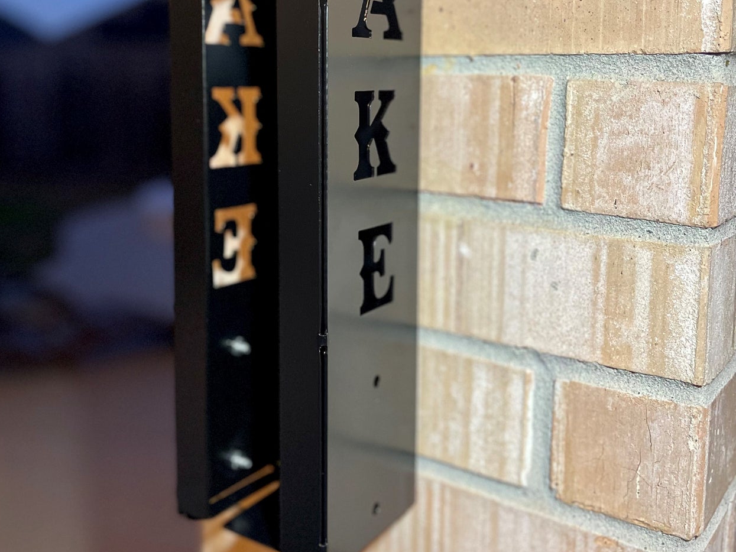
How much distance separates the camera from the tan brick at (x=634, y=455)?
[A] 453 millimetres
[B] 211 millimetres
=> [A] 453 millimetres
Straight-line distance, the tan brick at (x=634, y=455) to the metal side panel at (x=351, y=139)?
[A] 62 millimetres
[B] 201 millimetres
[C] 111 millimetres
=> [B] 201 millimetres
How much distance separates the camera from the metal side panel at (x=351, y=139)?
[A] 1825 millimetres
[B] 893 millimetres
[C] 214 millimetres
[D] 437 millimetres
=> [D] 437 millimetres
